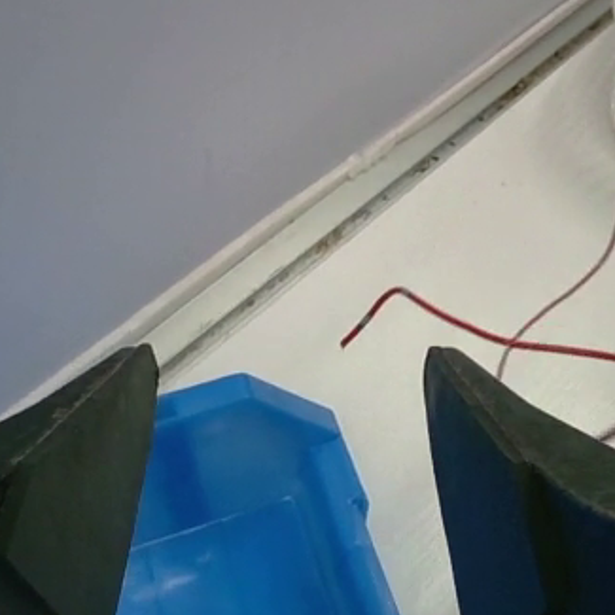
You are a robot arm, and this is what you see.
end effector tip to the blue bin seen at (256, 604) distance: 20cm
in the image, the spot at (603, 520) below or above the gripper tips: below
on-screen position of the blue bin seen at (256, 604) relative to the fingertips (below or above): below
